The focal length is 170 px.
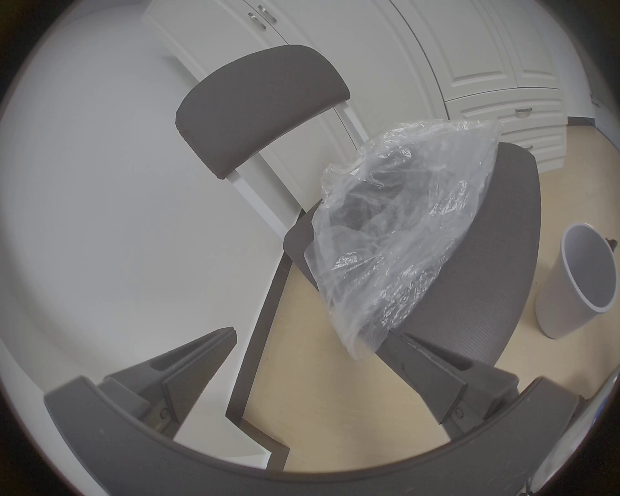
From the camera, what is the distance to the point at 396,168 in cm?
20.9

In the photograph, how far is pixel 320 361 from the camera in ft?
1.793

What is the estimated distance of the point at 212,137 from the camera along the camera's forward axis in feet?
0.791

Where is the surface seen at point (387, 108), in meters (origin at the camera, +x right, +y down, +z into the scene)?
(0.285, -0.517, 0.466)

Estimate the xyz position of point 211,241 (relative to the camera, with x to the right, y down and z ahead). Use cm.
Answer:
(-43.1, -3.1, 66.9)

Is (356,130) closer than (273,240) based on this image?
Yes

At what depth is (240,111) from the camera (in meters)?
0.244

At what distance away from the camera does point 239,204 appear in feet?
2.738

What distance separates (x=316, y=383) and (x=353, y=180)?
2.076 ft

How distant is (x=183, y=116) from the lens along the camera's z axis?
0.210 m

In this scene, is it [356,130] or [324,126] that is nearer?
[356,130]

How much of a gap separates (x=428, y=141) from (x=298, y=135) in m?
0.580

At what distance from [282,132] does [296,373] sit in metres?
0.771

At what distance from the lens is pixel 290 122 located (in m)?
0.295

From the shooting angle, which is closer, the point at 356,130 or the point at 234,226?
the point at 356,130

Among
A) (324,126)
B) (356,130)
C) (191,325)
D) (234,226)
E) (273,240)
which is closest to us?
(356,130)

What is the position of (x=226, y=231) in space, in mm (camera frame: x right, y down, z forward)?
(-395, -82, 744)

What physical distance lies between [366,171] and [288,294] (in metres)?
0.776

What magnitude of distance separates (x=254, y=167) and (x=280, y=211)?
33.8 cm

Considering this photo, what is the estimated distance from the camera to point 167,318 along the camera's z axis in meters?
0.453

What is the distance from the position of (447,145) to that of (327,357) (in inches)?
26.41

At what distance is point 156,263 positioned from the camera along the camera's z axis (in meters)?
0.468

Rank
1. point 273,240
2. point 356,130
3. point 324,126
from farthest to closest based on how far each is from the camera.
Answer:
point 273,240 > point 324,126 > point 356,130
